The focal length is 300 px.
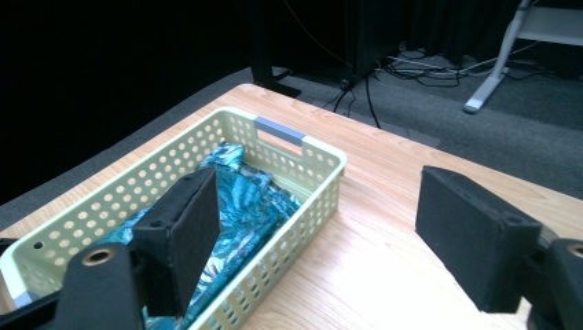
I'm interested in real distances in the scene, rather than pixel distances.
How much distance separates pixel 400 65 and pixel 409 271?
1928mm

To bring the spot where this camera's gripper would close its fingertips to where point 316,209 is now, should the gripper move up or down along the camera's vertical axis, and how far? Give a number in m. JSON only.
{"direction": "down", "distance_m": 0.041}

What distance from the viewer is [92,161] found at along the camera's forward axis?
1.46 metres

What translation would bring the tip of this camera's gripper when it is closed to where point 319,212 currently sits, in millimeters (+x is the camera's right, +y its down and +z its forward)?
(23, 47, 222)

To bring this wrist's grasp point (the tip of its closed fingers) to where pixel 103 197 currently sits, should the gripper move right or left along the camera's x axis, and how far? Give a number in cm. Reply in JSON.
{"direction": "left", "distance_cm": 22.1}

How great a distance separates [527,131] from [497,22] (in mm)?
735

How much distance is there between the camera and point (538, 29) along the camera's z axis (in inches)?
58.14

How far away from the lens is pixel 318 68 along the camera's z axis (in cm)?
178.6

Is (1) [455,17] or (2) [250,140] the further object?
(1) [455,17]

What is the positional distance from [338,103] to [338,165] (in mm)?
1487

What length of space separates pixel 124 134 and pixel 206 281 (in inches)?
57.84

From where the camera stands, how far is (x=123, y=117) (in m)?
1.48

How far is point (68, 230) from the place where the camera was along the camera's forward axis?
0.32 meters

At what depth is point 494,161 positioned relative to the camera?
1.30 m

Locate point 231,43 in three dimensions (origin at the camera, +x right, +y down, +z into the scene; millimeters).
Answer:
(-355, -728, 1786)

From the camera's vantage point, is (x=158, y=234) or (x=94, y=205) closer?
(x=158, y=234)

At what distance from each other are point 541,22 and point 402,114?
2.571 ft

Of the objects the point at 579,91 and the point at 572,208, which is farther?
the point at 579,91

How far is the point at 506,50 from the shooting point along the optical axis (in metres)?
1.58

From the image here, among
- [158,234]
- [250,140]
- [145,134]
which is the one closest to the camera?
[158,234]

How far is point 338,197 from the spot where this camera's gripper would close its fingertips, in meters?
0.26

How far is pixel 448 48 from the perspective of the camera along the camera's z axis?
1.95 metres

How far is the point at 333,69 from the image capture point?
1739mm

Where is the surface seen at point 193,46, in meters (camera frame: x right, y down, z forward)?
(-0.526, -0.640, 1.604)

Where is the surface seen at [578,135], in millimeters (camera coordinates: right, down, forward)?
(1309, -134, 1354)

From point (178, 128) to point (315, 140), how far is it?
0.31 meters

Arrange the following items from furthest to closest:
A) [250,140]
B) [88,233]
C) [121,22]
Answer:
[121,22], [250,140], [88,233]
